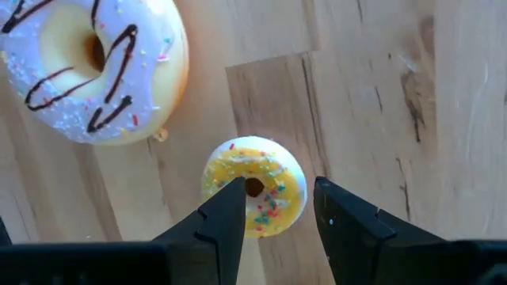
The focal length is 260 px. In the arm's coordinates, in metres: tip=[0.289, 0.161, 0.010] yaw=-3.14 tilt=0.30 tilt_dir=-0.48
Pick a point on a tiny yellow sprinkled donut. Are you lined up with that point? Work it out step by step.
Tiny yellow sprinkled donut: at (253, 196)
Going straight down, the gripper lands at: (281, 185)
Gap right in the picture ≈ -0.013 m
Gap up in the picture ≈ -0.007 m
Picture right, in the arm's axes = (cos(yaw), sin(yaw)) = (cos(-3.14), sin(-3.14)) = (-1.000, -0.002)
Picture up, in the arm's axes = (-sin(yaw), cos(yaw)) = (0.002, -1.000)
Move = gap right × picture right + gap up × picture up = -0.013 × (-1.000, -0.002) + (-0.007) × (0.002, -1.000) = (0.013, 0.007) m
Target = tip + move = (0.289, 0.161) + (0.013, 0.007) = (0.302, 0.168) m
Distance to move = √(0.013² + 0.007²) = 0.015 m
Lined up (within 0.02 m)? 0.015 < 0.02, so yes
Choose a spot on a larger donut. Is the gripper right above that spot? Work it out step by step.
Larger donut: at (87, 64)
Going straight down, the gripper lands at: (281, 185)
Gap right in the picture ≈ -0.088 m
Gap up in the picture ≈ 0.051 m
Picture right, in the arm's axes = (cos(yaw), sin(yaw)) = (cos(-3.14), sin(-3.14)) = (-1.000, -0.002)
Picture up, in the arm's axes = (-sin(yaw), cos(yaw)) = (0.002, -1.000)
Move = gap right × picture right + gap up × picture up = -0.088 × (-1.000, -0.002) + 0.051 × (0.002, -1.000) = (0.088, -0.051) m
Target = tip + move = (0.289, 0.161) + (0.088, -0.051) = (0.377, 0.110) m
Distance to move = √(0.088² + (-0.051)²) = 0.102 m
Lined up (within 0.02 m)? 0.102 ≥ 0.02, so no
